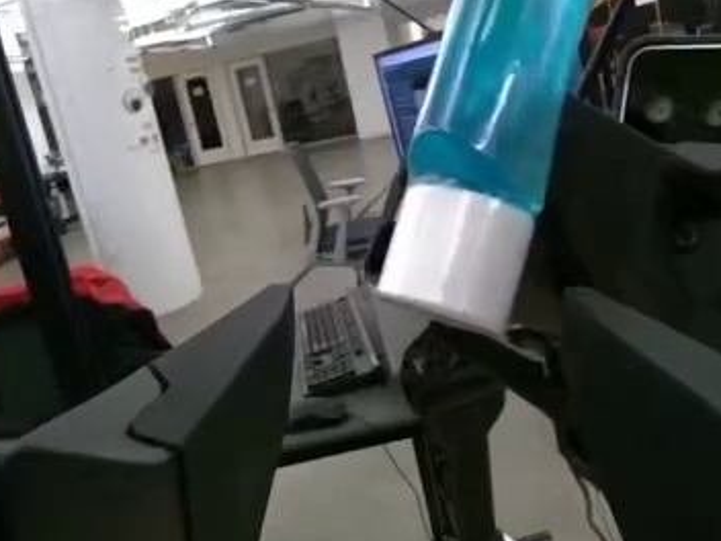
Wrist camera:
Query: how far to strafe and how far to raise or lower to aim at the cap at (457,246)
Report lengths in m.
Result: 0.004 m to the right and 0.012 m up, then it's aligned.
